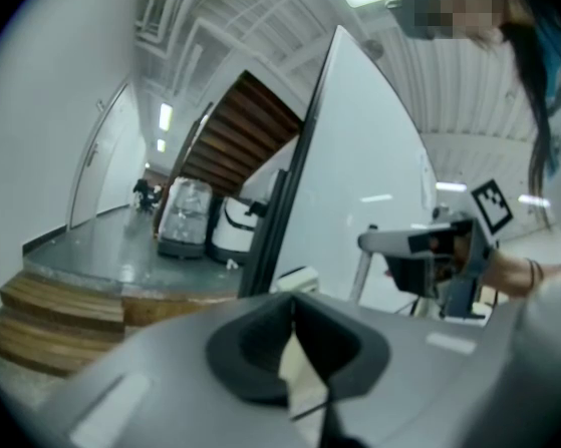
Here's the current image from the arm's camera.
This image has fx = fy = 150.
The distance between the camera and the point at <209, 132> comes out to 2.1m.
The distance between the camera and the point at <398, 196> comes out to 0.4m.
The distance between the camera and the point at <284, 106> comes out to 1.9m.
